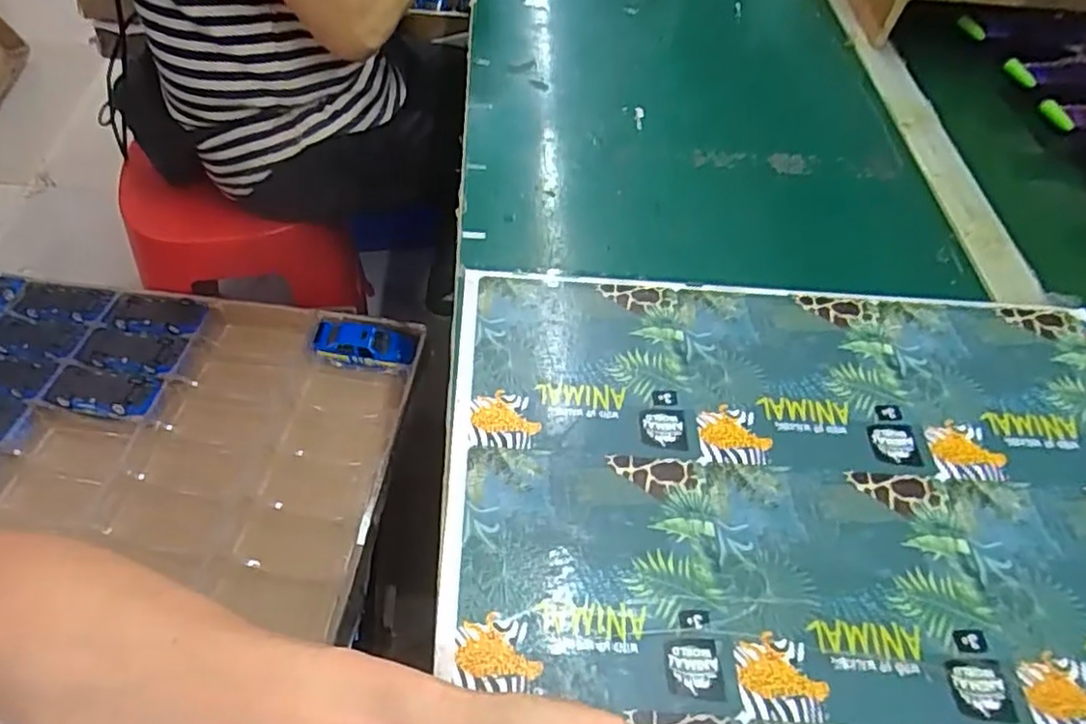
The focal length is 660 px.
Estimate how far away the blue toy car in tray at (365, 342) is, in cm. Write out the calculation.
Opposite edges: (313, 338), (418, 346)
True size ≈ 13.7 cm
Size in the image = √((418 - 313)² + (346 - 338)²) = 105 px
Depth = focal length × true size / size in the image = 660 × 13.7 / 105 = 86.1 cm
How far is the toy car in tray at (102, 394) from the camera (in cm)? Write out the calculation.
Opposite edges: (50, 385), (155, 401)
True size ≈ 13.2 cm
Size in the image = √((155 - 50)² + (401 - 385)²) = 106 px
Depth = focal length × true size / size in the image = 660 × 13.2 / 106 = 82.2 cm
